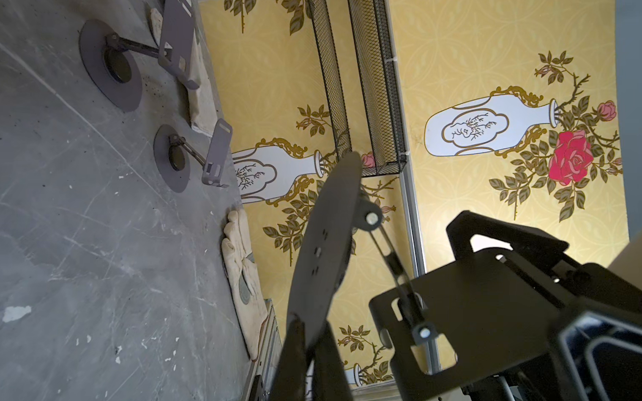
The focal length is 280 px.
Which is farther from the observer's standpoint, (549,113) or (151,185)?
(549,113)

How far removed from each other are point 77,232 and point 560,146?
946mm

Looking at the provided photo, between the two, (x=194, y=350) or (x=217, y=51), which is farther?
(x=217, y=51)

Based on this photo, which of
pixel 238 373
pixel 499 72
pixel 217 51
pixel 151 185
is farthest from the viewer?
pixel 499 72

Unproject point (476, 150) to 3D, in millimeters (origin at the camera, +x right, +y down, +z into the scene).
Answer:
(380, -118, 720)

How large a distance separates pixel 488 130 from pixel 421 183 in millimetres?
199

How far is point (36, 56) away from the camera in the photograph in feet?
0.62

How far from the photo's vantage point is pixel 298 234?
2.425ft

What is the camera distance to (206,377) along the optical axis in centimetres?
37.2

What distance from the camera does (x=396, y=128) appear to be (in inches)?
24.77

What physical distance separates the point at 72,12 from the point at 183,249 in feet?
0.84

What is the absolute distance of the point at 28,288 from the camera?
169 mm

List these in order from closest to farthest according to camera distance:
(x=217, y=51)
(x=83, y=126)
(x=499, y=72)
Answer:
1. (x=83, y=126)
2. (x=217, y=51)
3. (x=499, y=72)

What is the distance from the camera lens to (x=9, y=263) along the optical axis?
160 millimetres

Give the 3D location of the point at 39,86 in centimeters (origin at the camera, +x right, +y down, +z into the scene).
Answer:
(-20.8, -7.9, 18.8)

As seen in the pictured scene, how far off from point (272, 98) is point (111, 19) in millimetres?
405

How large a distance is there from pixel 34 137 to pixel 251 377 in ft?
1.56

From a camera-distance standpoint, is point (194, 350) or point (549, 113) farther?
point (549, 113)

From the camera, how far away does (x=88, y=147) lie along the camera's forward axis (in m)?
0.23

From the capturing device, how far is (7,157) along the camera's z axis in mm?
163

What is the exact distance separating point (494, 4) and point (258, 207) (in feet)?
2.35

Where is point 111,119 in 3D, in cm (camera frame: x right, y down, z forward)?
(-20.6, -7.4, 25.8)

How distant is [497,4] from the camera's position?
64.9 cm
